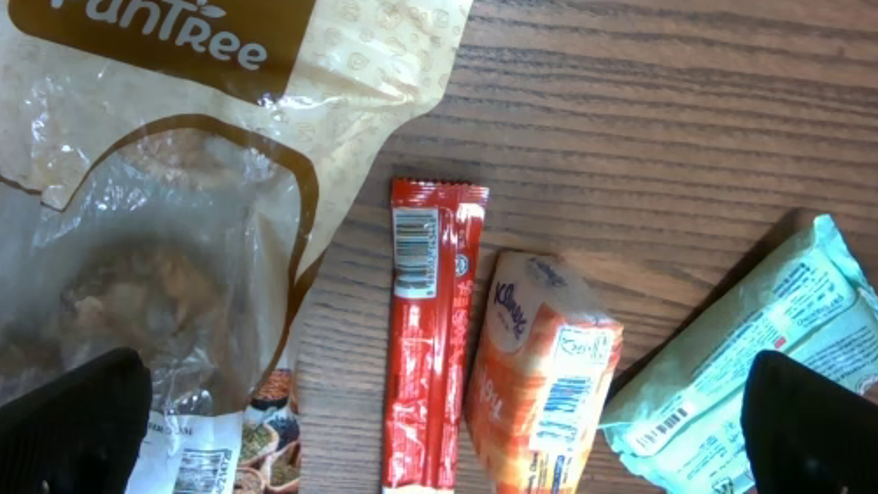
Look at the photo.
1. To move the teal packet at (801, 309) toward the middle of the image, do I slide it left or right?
left
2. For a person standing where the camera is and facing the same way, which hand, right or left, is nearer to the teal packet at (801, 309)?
right
